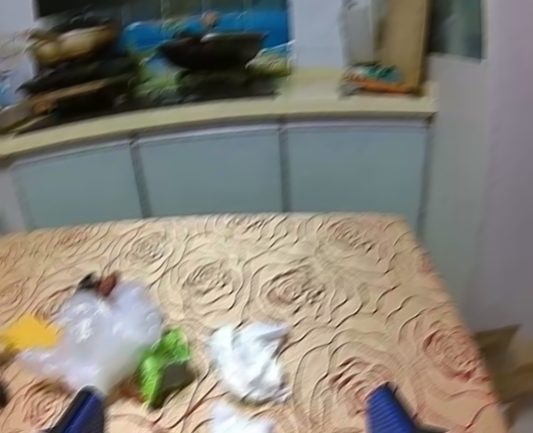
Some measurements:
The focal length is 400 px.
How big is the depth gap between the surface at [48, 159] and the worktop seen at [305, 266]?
Around 494 mm, I think.
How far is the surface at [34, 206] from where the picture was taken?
985 mm from the camera.
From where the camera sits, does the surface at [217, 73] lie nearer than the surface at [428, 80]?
no
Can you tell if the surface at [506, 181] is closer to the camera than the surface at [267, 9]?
yes
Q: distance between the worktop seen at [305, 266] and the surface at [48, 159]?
Roughly 812 mm.
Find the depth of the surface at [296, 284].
Roughly 412 mm from the viewpoint.
